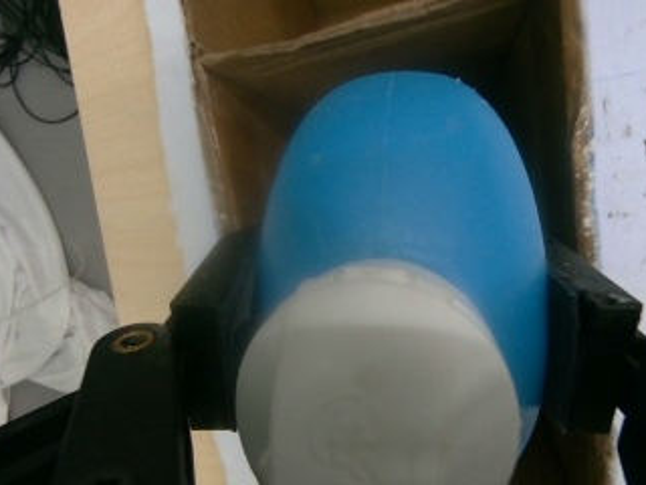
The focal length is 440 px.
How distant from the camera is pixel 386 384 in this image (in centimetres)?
5.8

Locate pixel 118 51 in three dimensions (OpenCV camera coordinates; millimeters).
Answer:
(-156, -145, 339)

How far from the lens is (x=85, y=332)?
3.782ft

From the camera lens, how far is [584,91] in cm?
9.9

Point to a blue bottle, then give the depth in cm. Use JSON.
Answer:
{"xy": [398, 203], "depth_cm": 7.3}

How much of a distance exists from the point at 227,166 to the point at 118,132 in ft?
0.86

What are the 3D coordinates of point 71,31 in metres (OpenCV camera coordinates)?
(-0.198, -0.166, 0.352)

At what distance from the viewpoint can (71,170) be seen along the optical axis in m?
1.16

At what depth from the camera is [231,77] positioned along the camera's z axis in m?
0.13

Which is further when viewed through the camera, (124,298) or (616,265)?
(124,298)

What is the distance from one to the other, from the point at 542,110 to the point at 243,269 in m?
0.10

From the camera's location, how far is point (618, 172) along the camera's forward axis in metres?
0.24

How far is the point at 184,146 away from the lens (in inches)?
12.76

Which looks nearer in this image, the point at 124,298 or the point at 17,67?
the point at 124,298

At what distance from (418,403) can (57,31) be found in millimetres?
1318

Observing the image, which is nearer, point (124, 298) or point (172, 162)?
point (172, 162)

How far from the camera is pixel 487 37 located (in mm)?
135

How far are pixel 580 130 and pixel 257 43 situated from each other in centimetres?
12.1
